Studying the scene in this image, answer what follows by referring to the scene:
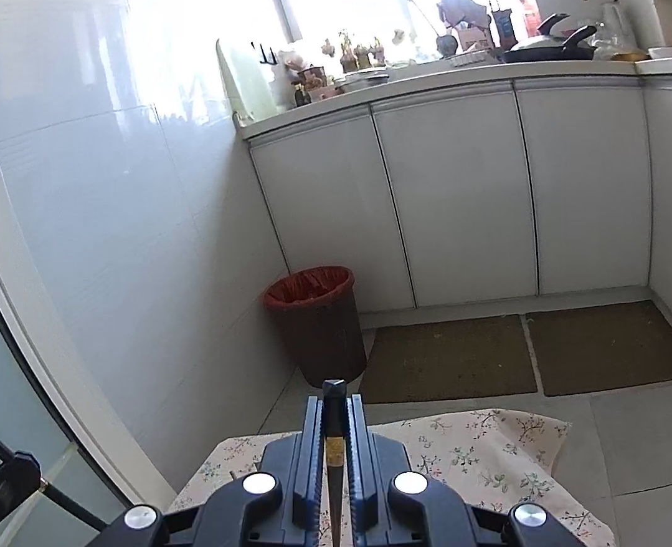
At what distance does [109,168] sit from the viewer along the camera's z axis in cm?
65.1

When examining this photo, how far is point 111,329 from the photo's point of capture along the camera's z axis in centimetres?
62.1

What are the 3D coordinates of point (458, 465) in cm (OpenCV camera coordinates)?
(16.3, 24.9, 44.1)

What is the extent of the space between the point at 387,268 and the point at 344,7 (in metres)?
1.226

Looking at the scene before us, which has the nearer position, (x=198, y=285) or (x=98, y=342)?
(x=98, y=342)

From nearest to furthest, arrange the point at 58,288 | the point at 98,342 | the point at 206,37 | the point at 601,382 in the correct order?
the point at 58,288
the point at 98,342
the point at 601,382
the point at 206,37

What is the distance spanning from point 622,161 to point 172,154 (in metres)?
1.191

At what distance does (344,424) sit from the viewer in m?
0.107

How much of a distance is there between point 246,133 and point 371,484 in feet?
3.841

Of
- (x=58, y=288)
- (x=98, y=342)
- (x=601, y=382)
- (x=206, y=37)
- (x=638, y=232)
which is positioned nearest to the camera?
(x=58, y=288)

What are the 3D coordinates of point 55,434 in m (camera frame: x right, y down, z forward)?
(-0.382, 0.204, 0.382)

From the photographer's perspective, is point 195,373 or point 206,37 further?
point 206,37

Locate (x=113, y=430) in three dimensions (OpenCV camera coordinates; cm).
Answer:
(-32.9, 22.0, 45.9)

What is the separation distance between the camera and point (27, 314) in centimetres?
36.5

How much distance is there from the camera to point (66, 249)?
547 mm

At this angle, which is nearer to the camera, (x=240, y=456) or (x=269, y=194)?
(x=240, y=456)

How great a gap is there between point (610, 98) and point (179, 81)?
3.773 feet

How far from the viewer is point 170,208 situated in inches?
32.15

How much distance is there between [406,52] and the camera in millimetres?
1427

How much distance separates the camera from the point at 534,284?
3.546 feet

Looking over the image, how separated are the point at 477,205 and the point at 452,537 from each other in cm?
107.3

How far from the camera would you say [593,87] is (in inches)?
30.65

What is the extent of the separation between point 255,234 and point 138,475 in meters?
0.787
